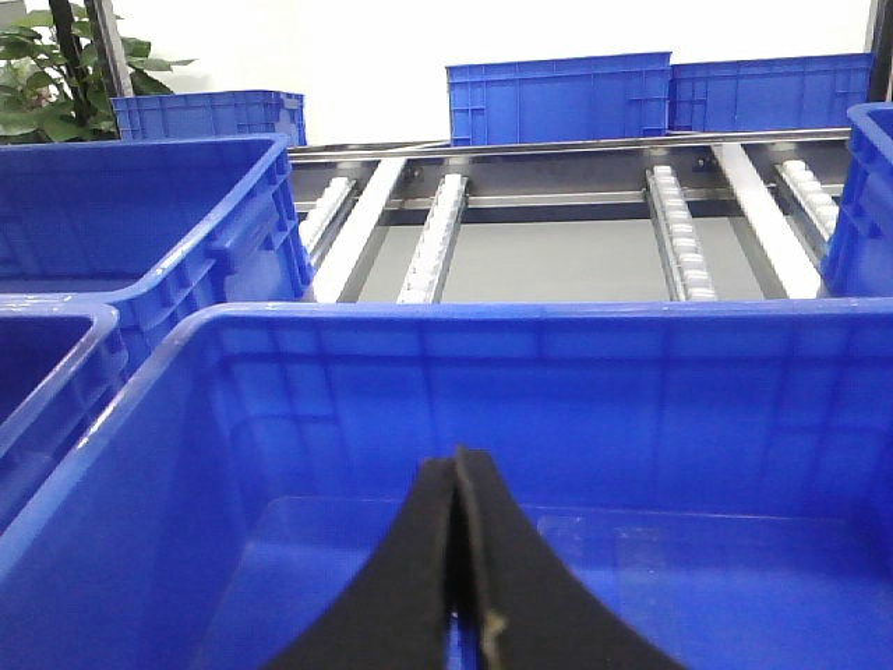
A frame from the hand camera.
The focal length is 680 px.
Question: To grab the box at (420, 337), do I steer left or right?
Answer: Left!

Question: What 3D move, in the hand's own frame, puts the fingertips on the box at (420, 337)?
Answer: Left: 15 mm; down: 75 mm; forward: 264 mm

